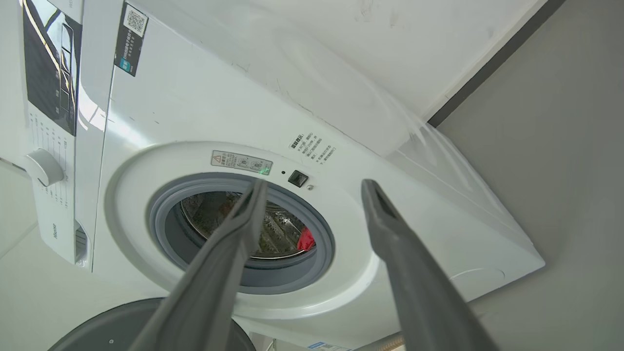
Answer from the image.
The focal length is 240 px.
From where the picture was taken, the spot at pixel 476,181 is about 55.0 cm away.
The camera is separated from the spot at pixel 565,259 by 40.0 cm.
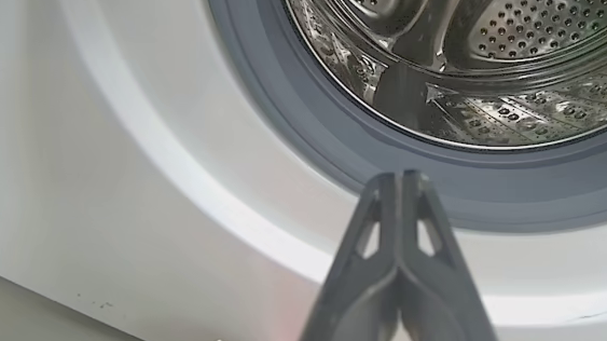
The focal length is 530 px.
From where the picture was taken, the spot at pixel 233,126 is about 37.2 cm away.
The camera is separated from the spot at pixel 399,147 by 39.9 cm.
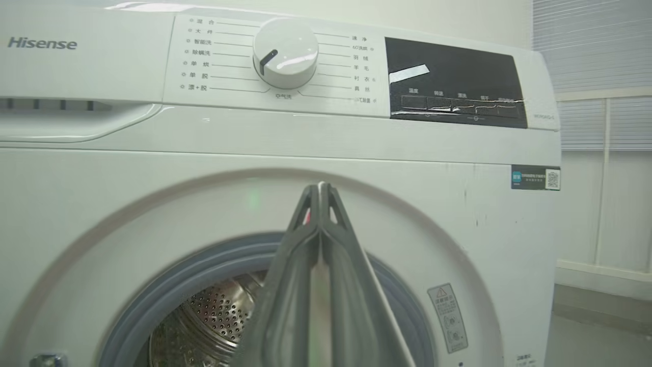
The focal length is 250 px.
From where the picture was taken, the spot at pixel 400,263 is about 25.6 cm away.
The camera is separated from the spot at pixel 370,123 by 22.9 cm.
